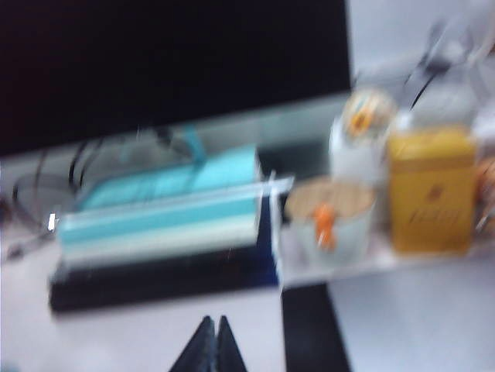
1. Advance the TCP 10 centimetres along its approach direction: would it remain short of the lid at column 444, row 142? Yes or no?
yes
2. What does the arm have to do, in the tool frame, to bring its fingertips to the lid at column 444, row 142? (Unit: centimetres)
20.5 centimetres to the right, 7.5 centimetres down, 28.2 centimetres forward
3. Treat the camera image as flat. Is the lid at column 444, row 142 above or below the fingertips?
above
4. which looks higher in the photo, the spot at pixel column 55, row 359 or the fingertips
the fingertips
